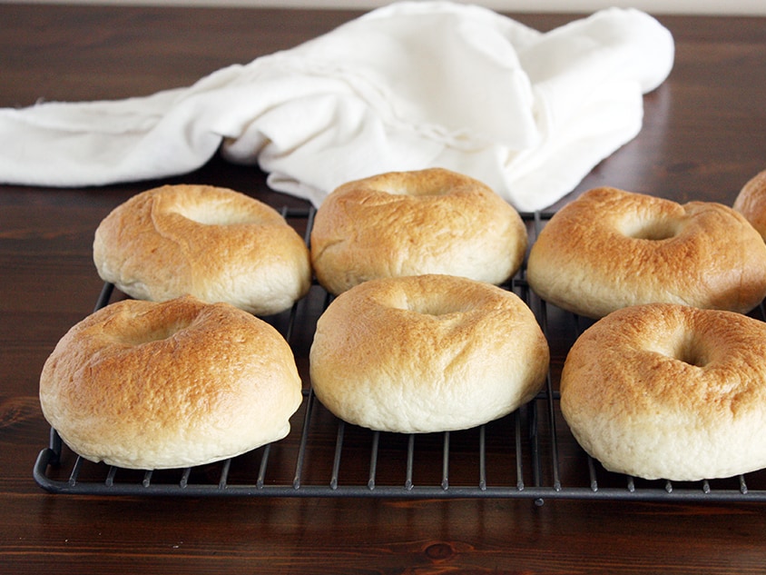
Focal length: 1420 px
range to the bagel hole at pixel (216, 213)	65.4cm
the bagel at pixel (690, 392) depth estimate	52.4cm
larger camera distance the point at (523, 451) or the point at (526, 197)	The point at (526, 197)
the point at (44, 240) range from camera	70.5cm
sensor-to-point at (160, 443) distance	52.5cm
